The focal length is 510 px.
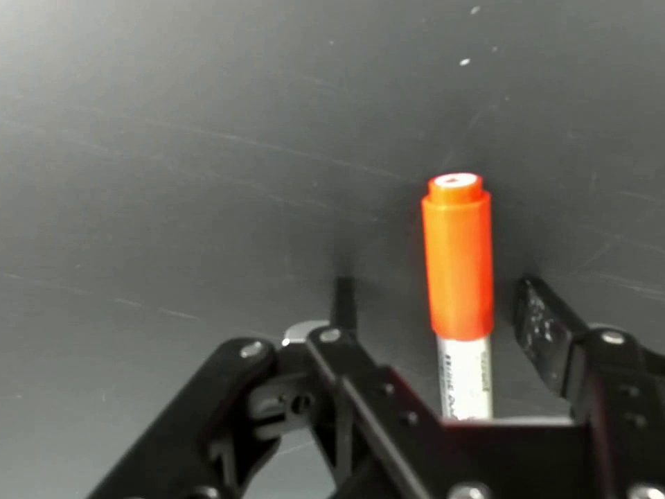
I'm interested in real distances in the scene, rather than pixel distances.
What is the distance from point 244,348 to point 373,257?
64mm

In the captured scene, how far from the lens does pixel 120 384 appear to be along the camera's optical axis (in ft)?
0.642

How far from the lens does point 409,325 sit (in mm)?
176

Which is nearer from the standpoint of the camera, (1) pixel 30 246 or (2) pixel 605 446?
(2) pixel 605 446

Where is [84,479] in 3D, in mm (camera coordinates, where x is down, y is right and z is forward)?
(96, -104, 216)

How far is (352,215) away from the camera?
16.3 cm

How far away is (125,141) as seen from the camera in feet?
0.527

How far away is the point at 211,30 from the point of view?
14.7 centimetres

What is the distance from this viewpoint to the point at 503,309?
0.170 meters

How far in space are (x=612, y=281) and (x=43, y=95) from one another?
18.8cm

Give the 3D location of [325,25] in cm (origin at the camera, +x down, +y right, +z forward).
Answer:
(-6.3, -0.2, 14.3)

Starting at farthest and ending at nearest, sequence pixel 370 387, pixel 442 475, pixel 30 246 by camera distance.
pixel 30 246
pixel 370 387
pixel 442 475

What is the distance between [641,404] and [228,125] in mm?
128

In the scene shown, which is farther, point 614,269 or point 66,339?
point 66,339

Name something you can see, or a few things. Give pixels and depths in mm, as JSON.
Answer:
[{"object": "pale printed barrel", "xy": [466, 378], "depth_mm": 162}, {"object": "red cap", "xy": [458, 256], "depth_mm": 146}]

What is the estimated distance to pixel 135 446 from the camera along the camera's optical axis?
89 mm

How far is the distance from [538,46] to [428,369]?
4.34 inches

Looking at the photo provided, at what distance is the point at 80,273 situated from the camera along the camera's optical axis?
0.179 metres
